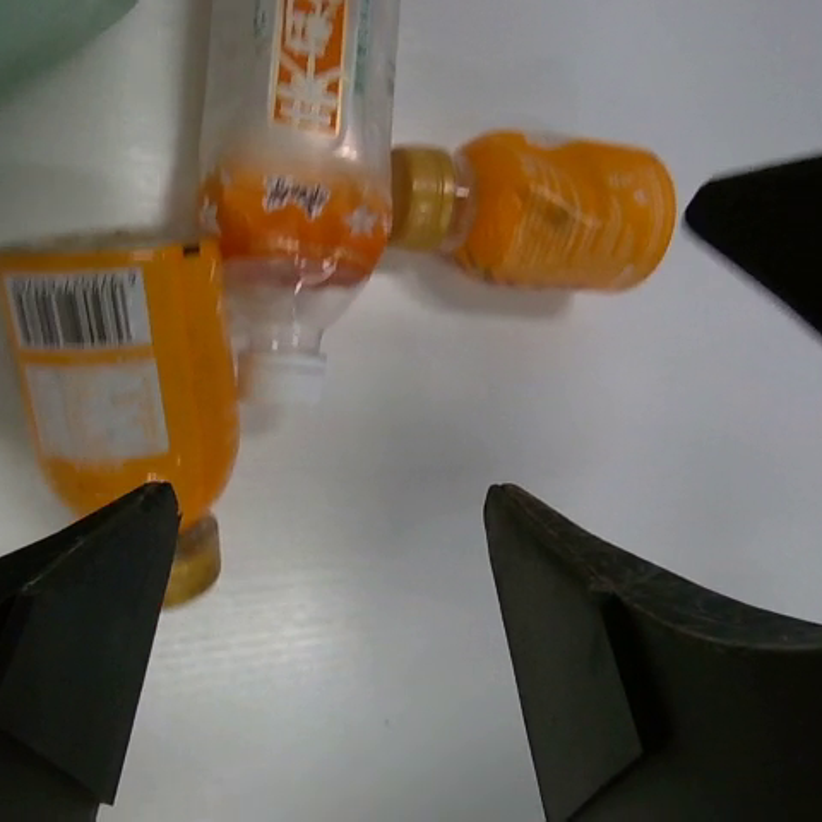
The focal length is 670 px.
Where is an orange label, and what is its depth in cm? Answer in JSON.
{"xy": [309, 64], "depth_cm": 20.3}
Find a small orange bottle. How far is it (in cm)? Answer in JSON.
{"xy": [530, 209], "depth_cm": 25.0}
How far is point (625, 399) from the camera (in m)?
0.347
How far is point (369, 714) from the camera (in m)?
0.294
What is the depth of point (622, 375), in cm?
34.5
